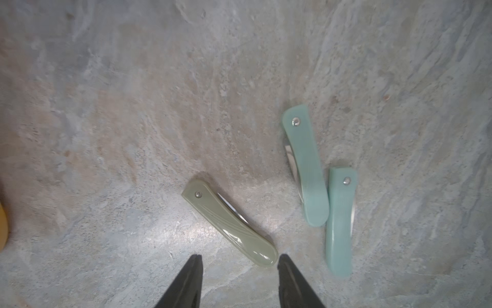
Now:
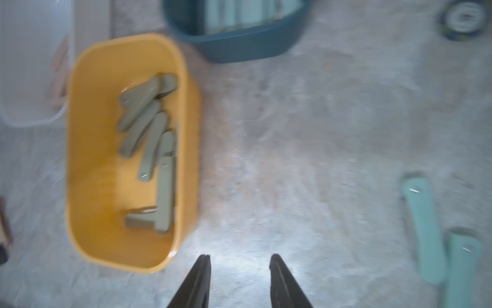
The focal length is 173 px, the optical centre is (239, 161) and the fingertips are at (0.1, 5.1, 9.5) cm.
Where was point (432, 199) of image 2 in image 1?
[314, 132]
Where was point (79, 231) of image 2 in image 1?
out of view
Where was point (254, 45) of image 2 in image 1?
out of view
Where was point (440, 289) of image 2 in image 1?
[325, 228]
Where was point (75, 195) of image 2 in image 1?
out of view
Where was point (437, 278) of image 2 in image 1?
[322, 220]
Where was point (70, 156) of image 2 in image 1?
out of view
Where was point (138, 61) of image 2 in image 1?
out of view
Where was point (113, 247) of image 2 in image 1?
out of view
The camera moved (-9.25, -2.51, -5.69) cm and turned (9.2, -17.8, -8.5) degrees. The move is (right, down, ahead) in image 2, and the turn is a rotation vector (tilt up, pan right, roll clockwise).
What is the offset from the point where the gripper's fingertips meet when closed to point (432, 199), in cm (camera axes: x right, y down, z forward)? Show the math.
Same point in image 1: (314, 132)
Lens distortion: small
Without the rotation = (314, 132) rotated by (-9.2, 17.8, 8.5) degrees = (392, 175)
Shift in x = 392 - 432 = -40 px
Pixels from centre = 392 - 239 = 153 px
Depth = (focal length * move right - pixels from centre * move ahead) / shift = (173 * (-9.25) - 153 * (-5.69)) / (-40) = (-1600.25 - (-870.57)) / (-40) = -729.68 / (-40) = 18.2 cm
Right of the camera ~ 20.5 cm
Down from the camera ~ 3.7 cm
Offset = (right, down, depth) - fingertips = (20.5, 3.7, 18.2) - (0.1, 5.1, 9.5) = (20.4, -1.4, 8.7) cm
Would closing now pinch that exact spot? no
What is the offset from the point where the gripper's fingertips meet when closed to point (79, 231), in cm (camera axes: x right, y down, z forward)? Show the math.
Same point in image 1: out of view, so can't triangulate
Depth by eye ~ 23.9 cm
Right of the camera ~ -22.3 cm
Down from the camera ~ 9.0 cm
Offset = (right, down, depth) - fingertips = (-22.3, 9.0, 23.9) - (0.1, 5.1, 9.5) = (-22.4, 3.9, 14.4) cm
Would closing now pinch that exact spot? no
